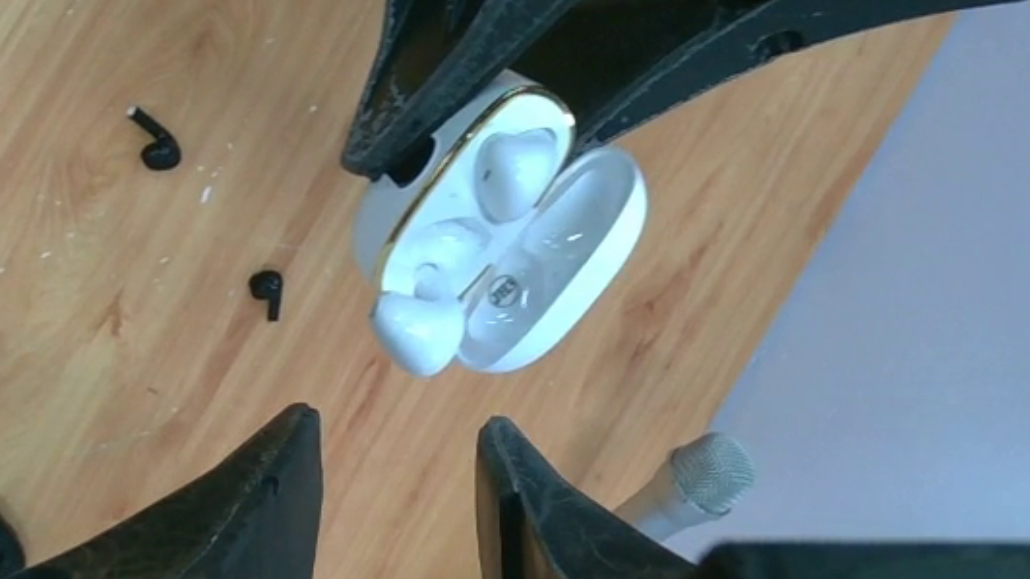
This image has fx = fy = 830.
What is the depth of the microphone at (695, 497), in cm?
47.1
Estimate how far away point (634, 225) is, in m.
0.16
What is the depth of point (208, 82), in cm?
39.3
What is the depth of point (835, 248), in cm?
71.3
